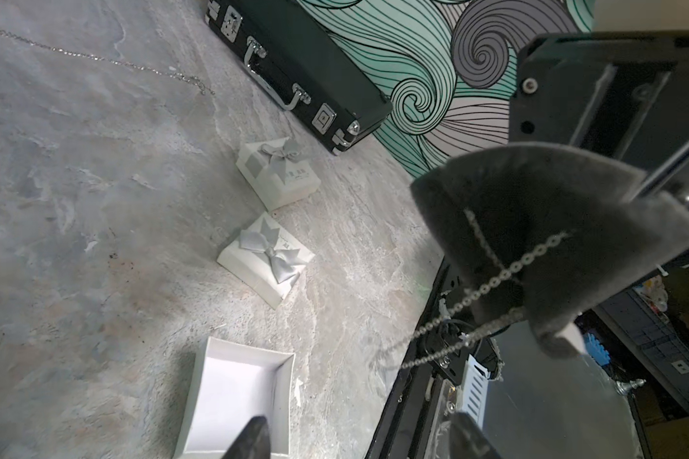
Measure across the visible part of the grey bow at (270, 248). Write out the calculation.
True size ~ 6.0 cm
Edges: (252, 231), (298, 274)
Apparent size = sqrt((298 - 252)**2 + (274 - 231)**2) = 63 px
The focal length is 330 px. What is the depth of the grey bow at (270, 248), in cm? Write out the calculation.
Depth = focal length * true size / apparent size = 330 * 6.0 / 63 = 31.4 cm
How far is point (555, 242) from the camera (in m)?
0.080
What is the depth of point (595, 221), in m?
0.071
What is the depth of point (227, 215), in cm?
35.2
